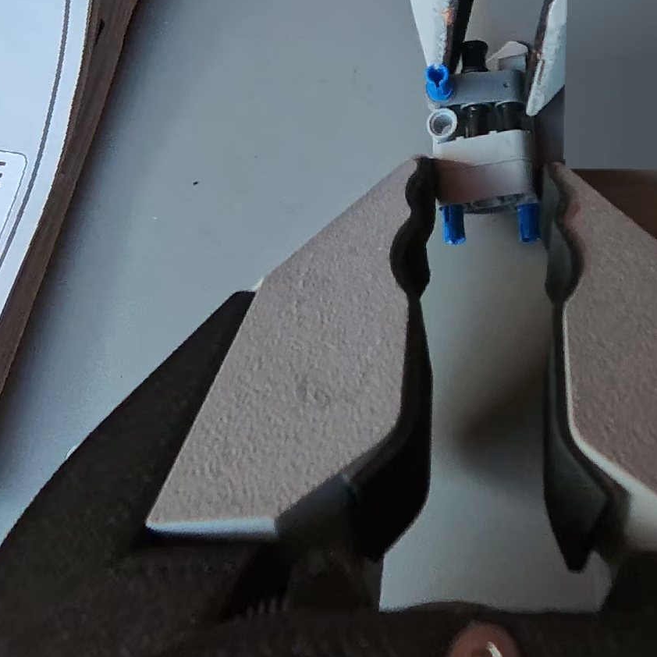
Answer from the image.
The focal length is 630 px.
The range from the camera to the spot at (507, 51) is 144 millimeters.
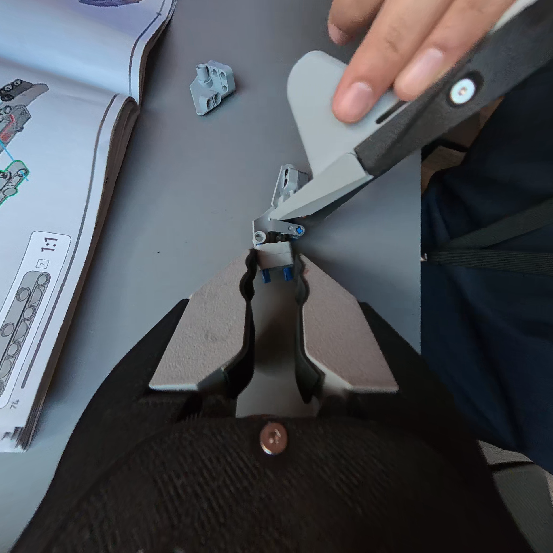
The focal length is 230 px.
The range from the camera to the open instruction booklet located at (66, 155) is 122 millimeters.
